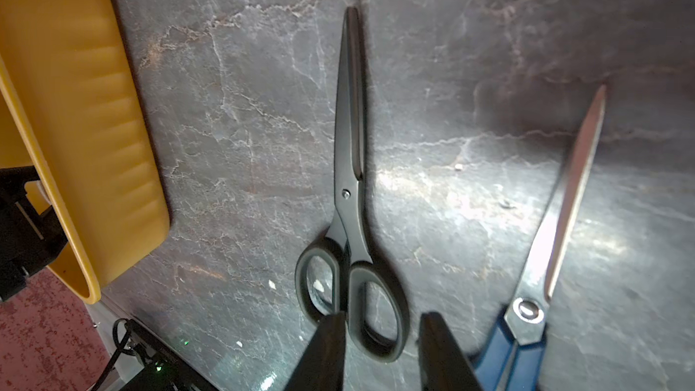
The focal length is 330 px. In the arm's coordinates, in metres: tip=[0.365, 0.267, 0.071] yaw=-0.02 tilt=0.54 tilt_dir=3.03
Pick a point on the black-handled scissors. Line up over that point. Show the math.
Black-handled scissors: at (341, 248)
Going straight down, the gripper lands at: (449, 224)
Offset right in the picture ≈ -0.053 m
Offset up in the picture ≈ -0.030 m
Picture right, in the arm's axes = (cos(yaw), sin(yaw)) = (cos(-0.02), sin(-0.02)) = (1.000, -0.020)
Picture up, in the arm's axes = (-sin(yaw), cos(yaw)) = (0.020, 1.000)
Move = offset right × picture right + offset up × picture up = -0.053 × (1.000, -0.020) + (-0.030) × (0.020, 1.000) = (-0.054, -0.029) m
Goal = tip + move = (0.365, 0.267) + (-0.054, -0.029) = (0.311, 0.238) m
Distance to move = √((-0.054)² + (-0.029)²) = 0.061 m
Lined up before the move (within 0.02 m)? 0.061 ≥ 0.02, so no
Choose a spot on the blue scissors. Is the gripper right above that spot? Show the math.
Blue scissors: at (518, 338)
Going straight down, the gripper lands at: (449, 224)
Offset right in the picture ≈ 0.035 m
Offset up in the picture ≈ -0.037 m
Picture right, in the arm's axes = (cos(yaw), sin(yaw)) = (cos(-0.02), sin(-0.02)) = (1.000, -0.020)
Picture up, in the arm's axes = (-sin(yaw), cos(yaw)) = (0.020, 1.000)
Move = offset right × picture right + offset up × picture up = 0.035 × (1.000, -0.020) + (-0.037) × (0.020, 1.000) = (0.034, -0.038) m
Goal = tip + move = (0.365, 0.267) + (0.034, -0.038) = (0.399, 0.229) m
Distance to move = √(0.034² + (-0.038)²) = 0.051 m
Lined up (within 0.02 m)? 0.051 ≥ 0.02, so no
